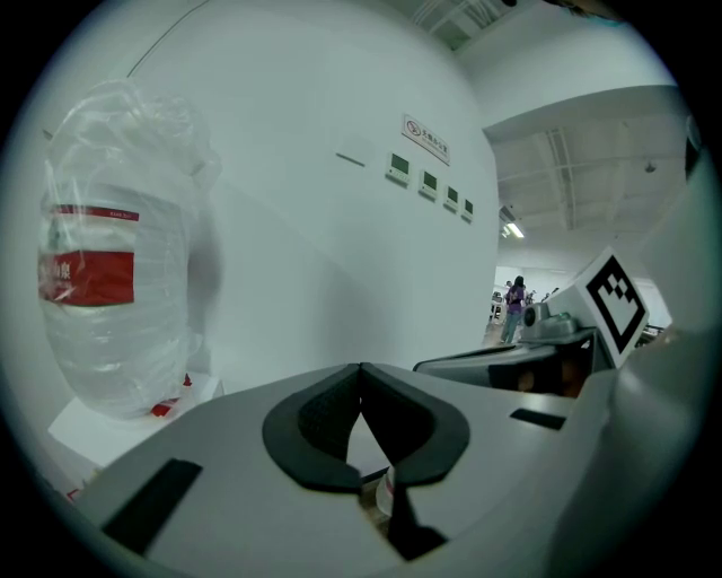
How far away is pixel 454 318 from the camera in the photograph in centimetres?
61.9

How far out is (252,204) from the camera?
27.8 centimetres

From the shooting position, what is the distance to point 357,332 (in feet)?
1.390

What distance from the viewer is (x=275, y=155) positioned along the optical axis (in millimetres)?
277

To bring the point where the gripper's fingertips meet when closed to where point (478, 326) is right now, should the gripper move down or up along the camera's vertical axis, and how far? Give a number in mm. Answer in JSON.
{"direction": "down", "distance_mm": 148}

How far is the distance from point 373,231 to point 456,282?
1.294 ft

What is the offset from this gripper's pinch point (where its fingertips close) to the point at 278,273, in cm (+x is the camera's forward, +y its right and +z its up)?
(21.1, -17.4, 8.0)

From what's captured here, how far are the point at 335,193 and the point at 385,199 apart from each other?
0.440 feet

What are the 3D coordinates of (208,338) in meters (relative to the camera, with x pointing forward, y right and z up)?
(0.268, -0.308, -0.103)

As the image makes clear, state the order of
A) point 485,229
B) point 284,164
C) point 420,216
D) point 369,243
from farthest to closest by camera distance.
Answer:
1. point 485,229
2. point 420,216
3. point 369,243
4. point 284,164

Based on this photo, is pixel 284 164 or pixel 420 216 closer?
pixel 284 164

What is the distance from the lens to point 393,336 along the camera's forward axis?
0.481m

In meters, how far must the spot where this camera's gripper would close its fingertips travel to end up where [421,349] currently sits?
0.512

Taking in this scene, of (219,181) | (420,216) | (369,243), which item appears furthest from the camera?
(420,216)

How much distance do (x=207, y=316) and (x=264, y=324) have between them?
0.389 ft

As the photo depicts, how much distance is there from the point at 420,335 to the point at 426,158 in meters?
0.587

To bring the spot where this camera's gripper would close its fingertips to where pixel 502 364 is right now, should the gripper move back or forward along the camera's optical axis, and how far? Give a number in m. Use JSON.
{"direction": "back", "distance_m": 0.025}

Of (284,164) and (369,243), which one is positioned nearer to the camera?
(284,164)

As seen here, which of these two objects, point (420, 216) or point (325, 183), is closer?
point (325, 183)

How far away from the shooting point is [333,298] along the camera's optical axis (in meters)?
0.383

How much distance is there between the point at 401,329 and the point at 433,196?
1.414 feet

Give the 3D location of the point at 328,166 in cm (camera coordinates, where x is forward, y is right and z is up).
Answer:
(33.2, -7.2, 27.1)

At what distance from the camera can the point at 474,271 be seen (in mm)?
649

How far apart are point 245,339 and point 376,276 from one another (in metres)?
0.332

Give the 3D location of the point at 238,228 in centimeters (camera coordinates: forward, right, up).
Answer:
(27.3, -23.2, 11.1)

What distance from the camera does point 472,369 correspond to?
96mm

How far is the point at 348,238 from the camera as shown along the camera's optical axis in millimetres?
379
